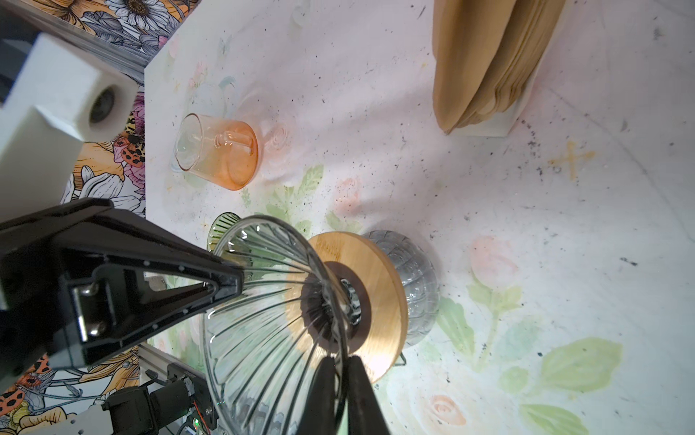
Of the point at (413, 61) and the point at (526, 175), the one in front from the camera's view is the point at (526, 175).
Measured from the camera, the point at (618, 62) is 17.0 centimeters away.
Seen from the camera, the point at (206, 343) lies at a depth of 15.0 centimeters.
The vector from the point at (564, 406) to the point at (445, 367) has a length of 8.5 centimeters.
The point at (564, 406) is at a depth of 18.3 centimeters.
